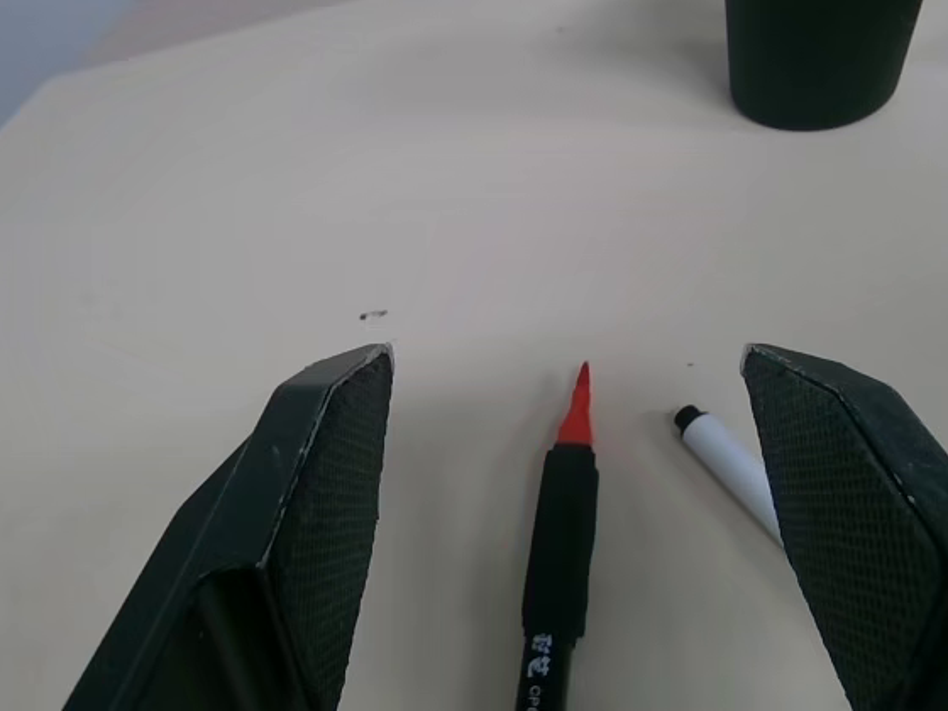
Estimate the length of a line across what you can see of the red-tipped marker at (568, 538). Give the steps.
Actual span ≈ 1.4 cm
Edges: (531, 534), (593, 541)
Span in pixels = √((593 - 531)² + (541 - 534)²) = 62 px
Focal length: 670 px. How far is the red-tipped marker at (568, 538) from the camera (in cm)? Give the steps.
Distance = focal length × actual span / span in pixels = 670 × 1.4 / 62 = 15.1 cm
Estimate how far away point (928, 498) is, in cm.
6.3
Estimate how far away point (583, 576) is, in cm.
14.4
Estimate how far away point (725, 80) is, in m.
0.274
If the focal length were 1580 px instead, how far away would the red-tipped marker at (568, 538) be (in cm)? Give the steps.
Distance = focal length × actual span / span in pixels = 1580 × 1.4 / 62 = 35.7 cm
